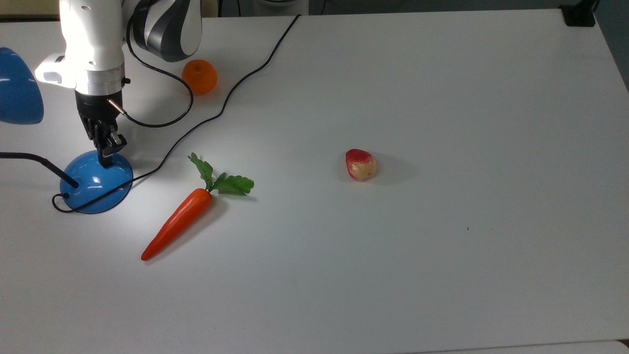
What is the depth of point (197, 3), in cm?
72.6
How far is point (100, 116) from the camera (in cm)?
75.7
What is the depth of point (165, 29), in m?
0.696
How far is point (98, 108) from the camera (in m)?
0.744
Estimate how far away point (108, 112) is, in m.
0.760
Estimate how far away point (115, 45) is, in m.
0.688
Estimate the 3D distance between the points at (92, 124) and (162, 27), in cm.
24.3
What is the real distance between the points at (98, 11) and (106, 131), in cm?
22.4
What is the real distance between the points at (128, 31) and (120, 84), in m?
0.088
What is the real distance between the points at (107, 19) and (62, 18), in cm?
6.4
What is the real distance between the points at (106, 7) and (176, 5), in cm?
10.3
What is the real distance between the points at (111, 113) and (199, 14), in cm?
23.1
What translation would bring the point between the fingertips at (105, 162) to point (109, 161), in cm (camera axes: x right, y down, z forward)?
1.3, -0.2, -1.1
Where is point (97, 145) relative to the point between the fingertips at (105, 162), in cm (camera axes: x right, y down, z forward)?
0.1, -3.0, -3.7
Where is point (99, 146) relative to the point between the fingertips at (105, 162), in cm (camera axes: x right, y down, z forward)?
0.7, -2.8, -4.2
